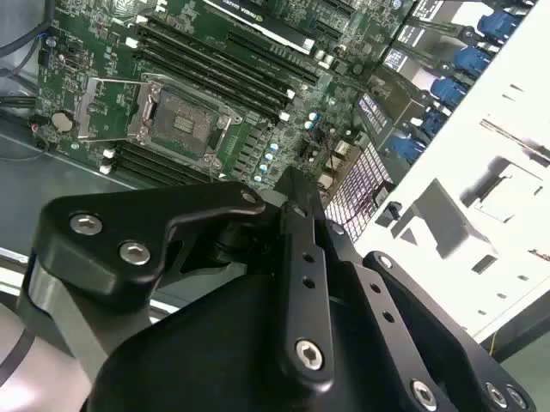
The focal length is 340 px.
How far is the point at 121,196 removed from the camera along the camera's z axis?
0.08 metres

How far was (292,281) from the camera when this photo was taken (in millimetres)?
79

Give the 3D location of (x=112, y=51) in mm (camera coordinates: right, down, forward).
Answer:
(-149, -141, 312)

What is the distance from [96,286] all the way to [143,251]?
1.1cm

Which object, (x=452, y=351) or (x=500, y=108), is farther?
(x=500, y=108)

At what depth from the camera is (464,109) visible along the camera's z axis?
0.18 m

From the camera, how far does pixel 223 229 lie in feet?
0.34

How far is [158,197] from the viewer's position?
0.295 feet

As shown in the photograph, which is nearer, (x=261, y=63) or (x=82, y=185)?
(x=261, y=63)

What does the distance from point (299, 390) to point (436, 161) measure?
0.570 ft

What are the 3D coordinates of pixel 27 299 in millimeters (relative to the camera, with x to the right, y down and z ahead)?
(-56, 22, 76)

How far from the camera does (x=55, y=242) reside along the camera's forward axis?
6.5cm

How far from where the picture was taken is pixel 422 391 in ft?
0.21

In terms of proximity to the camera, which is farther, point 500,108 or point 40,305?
point 500,108

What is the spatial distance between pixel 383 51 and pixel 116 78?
23.9cm

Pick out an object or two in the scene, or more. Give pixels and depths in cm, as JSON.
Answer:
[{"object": "socket", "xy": [181, 120], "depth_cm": 34.1}]

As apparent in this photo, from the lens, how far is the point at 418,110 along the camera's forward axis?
22.1 cm

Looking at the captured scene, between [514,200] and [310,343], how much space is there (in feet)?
1.33
